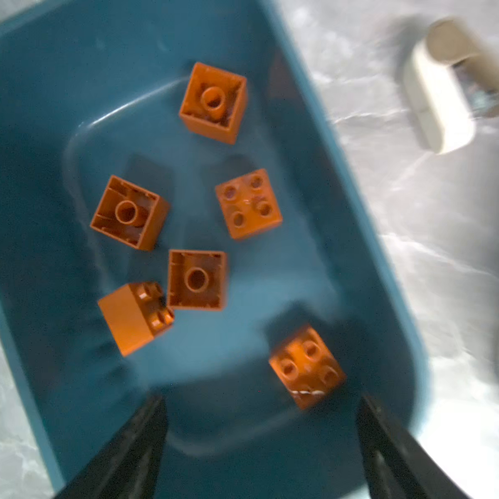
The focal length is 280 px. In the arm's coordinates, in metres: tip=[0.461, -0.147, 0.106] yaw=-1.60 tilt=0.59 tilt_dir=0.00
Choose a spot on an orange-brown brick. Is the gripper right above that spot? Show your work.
Orange-brown brick: at (304, 364)
Spot straight below the gripper: (267, 354)
Error right in the picture ~ 0.022 m
Error up in the picture ~ -0.002 m
Picture right, in the arm's axes = (cos(yaw), sin(yaw)) = (cos(-1.60), sin(-1.60)) = (-0.029, -1.000)
Picture up, in the arm's axes = (-sin(yaw), cos(yaw)) = (1.000, -0.029)
Move = error right * picture right + error up * picture up = 0.022 * (-0.029, -1.000) + (-0.002) * (1.000, -0.029) = (-0.003, -0.022) m
Goal = tip + move = (0.461, -0.147) + (-0.003, -0.022) = (0.458, -0.169) m
Distance to move = sqrt((-0.003)**2 + (-0.022)**2) = 0.022 m
Lined up (within 0.02 m)? 0.022 >= 0.02, so no
